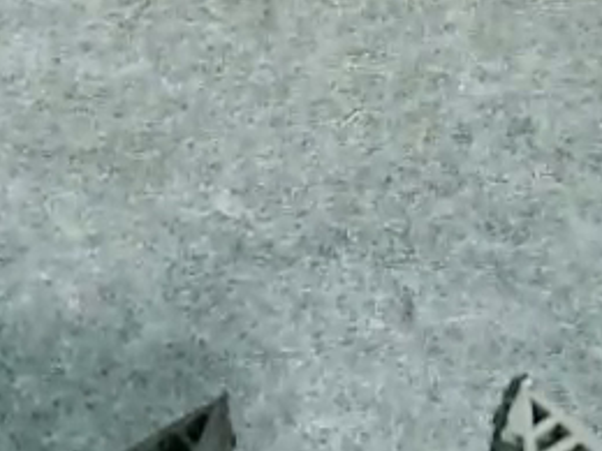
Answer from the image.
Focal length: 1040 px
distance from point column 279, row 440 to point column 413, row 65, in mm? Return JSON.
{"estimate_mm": 94}

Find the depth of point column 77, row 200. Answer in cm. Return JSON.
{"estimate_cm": 22.2}

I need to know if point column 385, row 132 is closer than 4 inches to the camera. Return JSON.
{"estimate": false}

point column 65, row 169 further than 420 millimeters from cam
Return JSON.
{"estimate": false}

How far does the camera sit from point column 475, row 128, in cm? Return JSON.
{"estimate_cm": 23.0}

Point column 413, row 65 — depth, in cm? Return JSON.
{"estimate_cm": 23.9}

